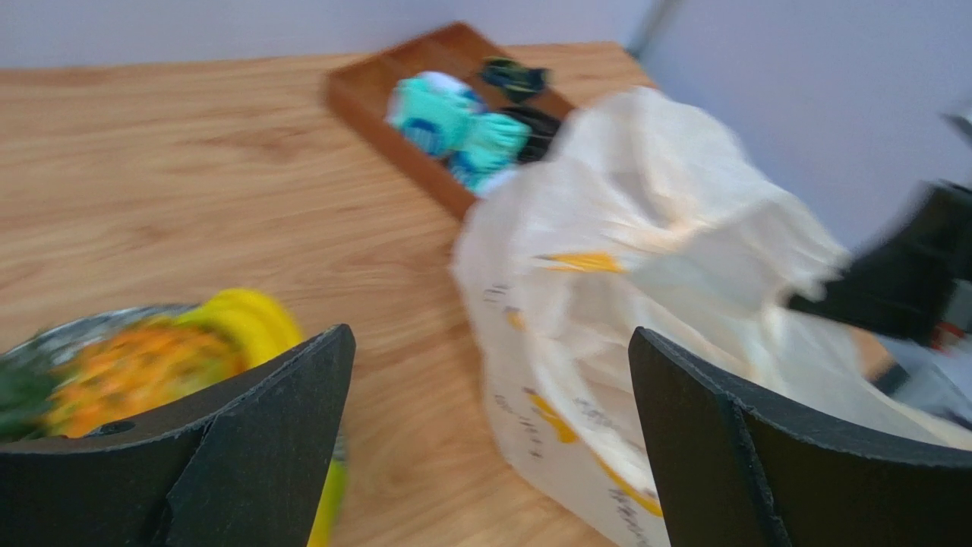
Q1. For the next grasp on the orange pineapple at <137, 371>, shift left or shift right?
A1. left

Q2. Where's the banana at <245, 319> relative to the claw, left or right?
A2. left

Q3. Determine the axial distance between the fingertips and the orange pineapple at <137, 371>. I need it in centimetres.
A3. 6.4

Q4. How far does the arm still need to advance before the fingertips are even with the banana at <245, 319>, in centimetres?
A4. 12.5

